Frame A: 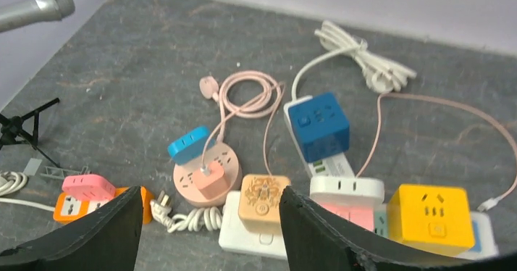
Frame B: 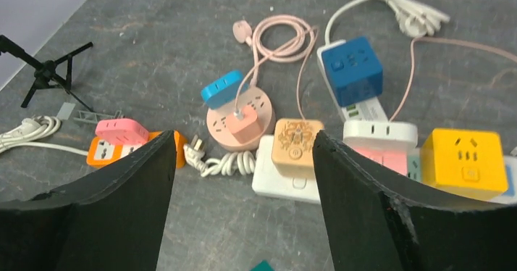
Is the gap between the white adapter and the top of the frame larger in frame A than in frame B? Yes.
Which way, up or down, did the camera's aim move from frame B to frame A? Up.
